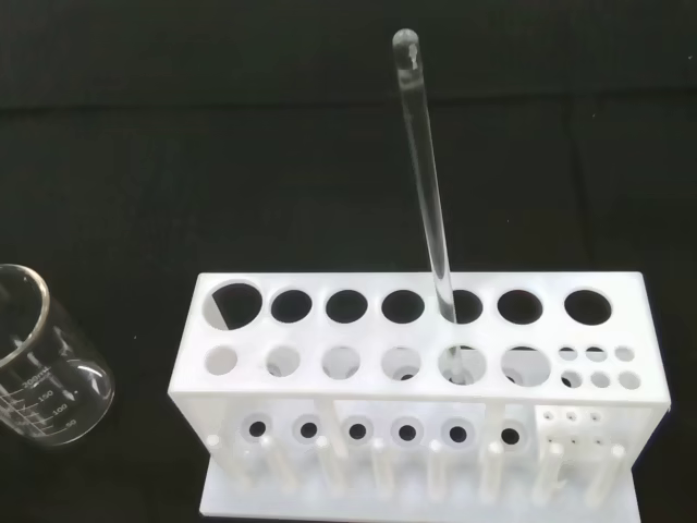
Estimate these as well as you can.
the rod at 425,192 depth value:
251 mm.
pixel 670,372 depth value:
394 mm.
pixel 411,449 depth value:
372 mm.
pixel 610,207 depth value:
472 mm.
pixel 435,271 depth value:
295 mm.
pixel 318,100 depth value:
574 mm.
